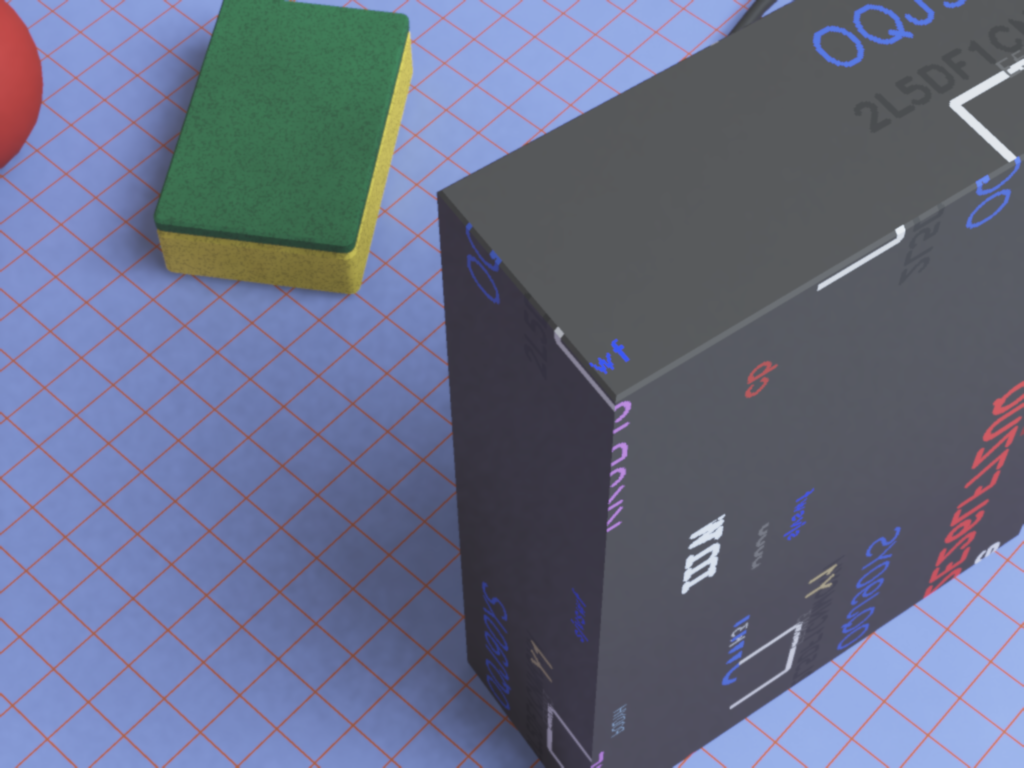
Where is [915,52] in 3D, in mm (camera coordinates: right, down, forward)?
(82, -67, 397)

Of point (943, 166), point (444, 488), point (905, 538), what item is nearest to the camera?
point (943, 166)

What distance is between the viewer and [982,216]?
0.391 metres

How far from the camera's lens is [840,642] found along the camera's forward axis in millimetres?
551

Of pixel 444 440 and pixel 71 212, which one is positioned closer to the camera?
pixel 444 440

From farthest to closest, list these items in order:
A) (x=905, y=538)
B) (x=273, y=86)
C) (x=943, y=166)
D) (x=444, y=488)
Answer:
1. (x=273, y=86)
2. (x=444, y=488)
3. (x=905, y=538)
4. (x=943, y=166)

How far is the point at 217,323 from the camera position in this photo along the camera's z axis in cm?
62.5

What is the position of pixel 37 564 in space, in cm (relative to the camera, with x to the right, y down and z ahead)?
(-14.0, 5.3, 57.9)

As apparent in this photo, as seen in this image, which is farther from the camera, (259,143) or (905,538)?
(259,143)

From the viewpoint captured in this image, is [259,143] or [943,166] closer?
[943,166]

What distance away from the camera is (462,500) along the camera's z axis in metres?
0.477

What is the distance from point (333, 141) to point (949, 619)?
9.54 inches

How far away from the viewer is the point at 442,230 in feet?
1.272

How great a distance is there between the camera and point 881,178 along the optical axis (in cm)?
37.9

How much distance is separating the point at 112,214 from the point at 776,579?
28.1 cm

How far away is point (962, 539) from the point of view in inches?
21.60

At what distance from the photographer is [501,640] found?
1.682 ft

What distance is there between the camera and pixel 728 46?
1.306 feet

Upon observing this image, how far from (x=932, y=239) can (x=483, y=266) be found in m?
0.088

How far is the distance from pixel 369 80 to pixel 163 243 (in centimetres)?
8.7

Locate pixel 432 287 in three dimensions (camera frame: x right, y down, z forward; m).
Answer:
(-0.026, -0.031, 0.632)

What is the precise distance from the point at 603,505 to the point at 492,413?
0.043 m

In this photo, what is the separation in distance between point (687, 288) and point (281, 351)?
275mm
